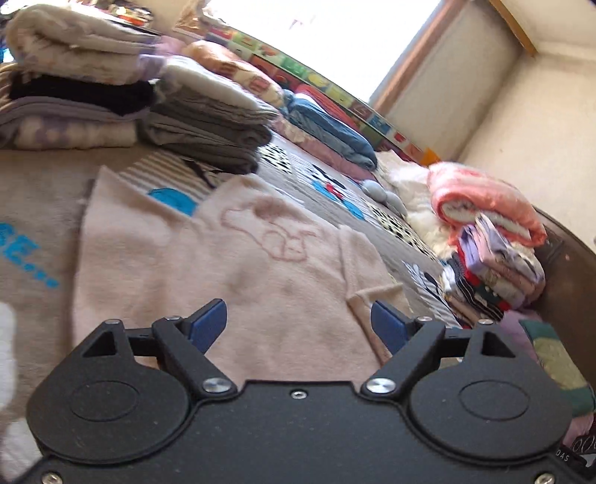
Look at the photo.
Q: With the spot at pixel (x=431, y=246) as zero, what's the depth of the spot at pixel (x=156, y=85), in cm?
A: -73.4
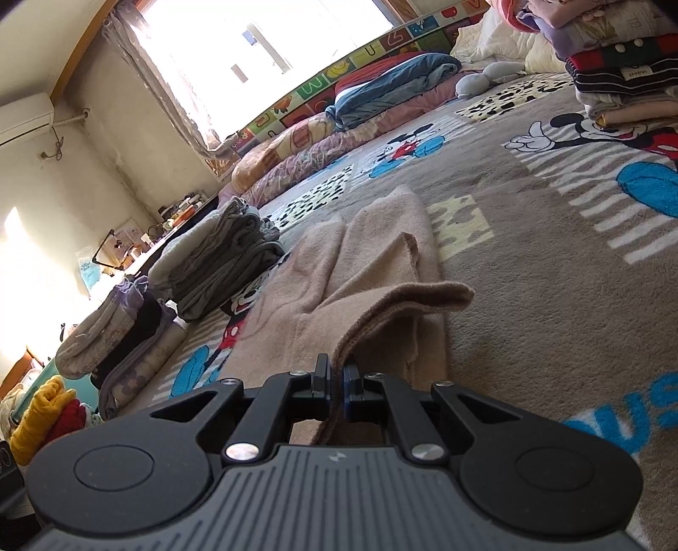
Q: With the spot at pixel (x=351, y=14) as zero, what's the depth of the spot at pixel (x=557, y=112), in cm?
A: -90.7
